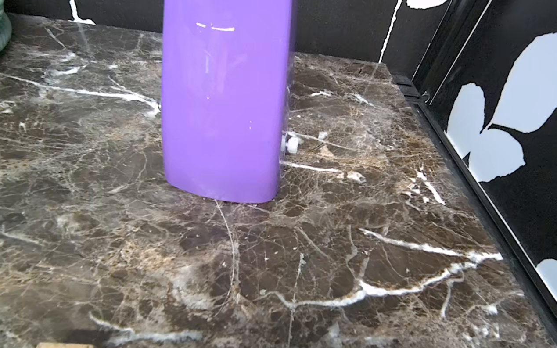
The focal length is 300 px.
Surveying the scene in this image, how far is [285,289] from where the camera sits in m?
0.180

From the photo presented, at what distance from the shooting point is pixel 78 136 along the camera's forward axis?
24.3cm

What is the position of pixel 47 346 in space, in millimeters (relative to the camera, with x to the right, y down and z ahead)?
(-107, 75, 128)

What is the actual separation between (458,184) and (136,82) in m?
0.328

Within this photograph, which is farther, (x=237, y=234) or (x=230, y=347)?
(x=237, y=234)

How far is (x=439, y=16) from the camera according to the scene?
0.413 meters

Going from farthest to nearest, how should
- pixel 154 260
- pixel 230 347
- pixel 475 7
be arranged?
pixel 475 7, pixel 154 260, pixel 230 347

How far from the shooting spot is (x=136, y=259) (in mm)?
179

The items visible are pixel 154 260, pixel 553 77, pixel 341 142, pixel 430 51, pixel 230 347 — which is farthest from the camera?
pixel 430 51

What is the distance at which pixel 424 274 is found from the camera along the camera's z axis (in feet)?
0.675

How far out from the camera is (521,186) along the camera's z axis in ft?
1.089

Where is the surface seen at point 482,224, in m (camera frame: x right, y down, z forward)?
(0.180, 0.042, 0.255)

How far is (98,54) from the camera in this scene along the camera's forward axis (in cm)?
32.9

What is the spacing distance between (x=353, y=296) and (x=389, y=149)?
16.4 cm

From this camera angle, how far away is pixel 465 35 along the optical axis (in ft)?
1.381

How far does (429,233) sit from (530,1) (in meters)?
0.301

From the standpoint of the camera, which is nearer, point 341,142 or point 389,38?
point 341,142

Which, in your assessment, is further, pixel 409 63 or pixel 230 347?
pixel 409 63

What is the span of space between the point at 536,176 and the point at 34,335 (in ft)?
1.468

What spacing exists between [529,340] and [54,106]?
39.9cm

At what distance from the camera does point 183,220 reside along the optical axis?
0.667 feet

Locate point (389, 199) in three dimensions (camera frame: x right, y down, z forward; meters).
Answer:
(0.096, 0.022, 0.252)

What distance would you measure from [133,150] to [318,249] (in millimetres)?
164
